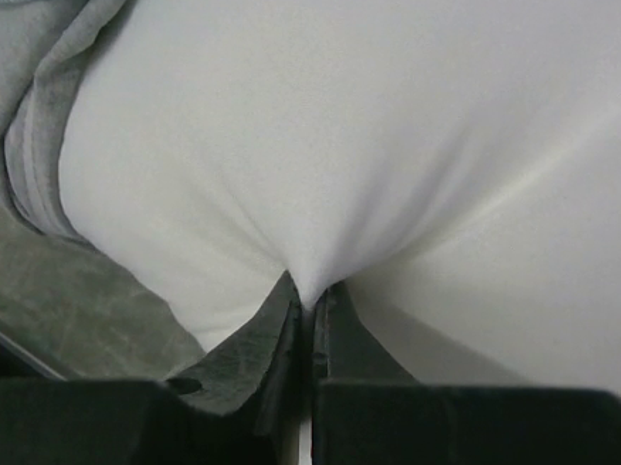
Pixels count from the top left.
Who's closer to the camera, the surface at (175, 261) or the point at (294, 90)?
point at (294, 90)
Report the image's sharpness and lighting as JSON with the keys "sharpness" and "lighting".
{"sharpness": "somewhat soft", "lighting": "dim"}
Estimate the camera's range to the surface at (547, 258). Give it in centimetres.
12.8
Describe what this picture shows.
A dark gripper pinches a piece of white fabric, with some grey cloth and a grey-green surface visible at the left.
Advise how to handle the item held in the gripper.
Lift gently, without overstretching it.
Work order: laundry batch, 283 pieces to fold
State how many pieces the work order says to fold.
The work order says to fold 283 pieces.
